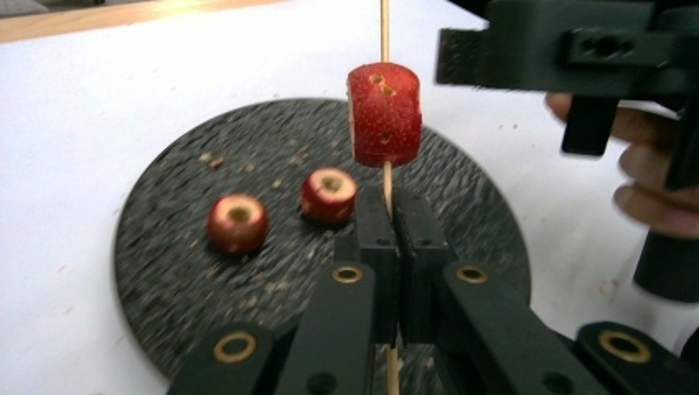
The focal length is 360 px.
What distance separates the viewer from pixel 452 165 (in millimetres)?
237

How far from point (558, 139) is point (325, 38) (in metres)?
0.24

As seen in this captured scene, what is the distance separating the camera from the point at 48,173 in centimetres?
20.6

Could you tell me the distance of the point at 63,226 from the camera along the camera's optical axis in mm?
186

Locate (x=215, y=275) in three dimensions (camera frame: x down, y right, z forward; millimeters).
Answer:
(36, -63, 167)

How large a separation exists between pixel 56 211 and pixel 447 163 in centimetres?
23.0

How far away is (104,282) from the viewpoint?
0.17m

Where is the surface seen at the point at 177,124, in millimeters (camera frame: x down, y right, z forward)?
(-52, -122, 251)

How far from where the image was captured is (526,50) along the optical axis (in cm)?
9.6

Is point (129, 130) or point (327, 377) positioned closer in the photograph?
point (327, 377)

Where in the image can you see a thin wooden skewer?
[384, 25]

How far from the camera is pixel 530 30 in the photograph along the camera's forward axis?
9.4 cm

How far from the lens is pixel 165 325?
0.14 m

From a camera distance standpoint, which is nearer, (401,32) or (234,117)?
(234,117)

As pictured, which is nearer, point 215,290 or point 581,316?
point 215,290

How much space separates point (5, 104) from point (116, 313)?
18.7cm

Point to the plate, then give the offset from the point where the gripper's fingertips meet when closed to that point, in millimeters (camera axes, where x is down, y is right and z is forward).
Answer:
(165,272), offset (26, -92, 46)

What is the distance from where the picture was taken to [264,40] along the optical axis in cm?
35.1

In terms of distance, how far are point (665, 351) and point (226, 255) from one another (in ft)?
0.54
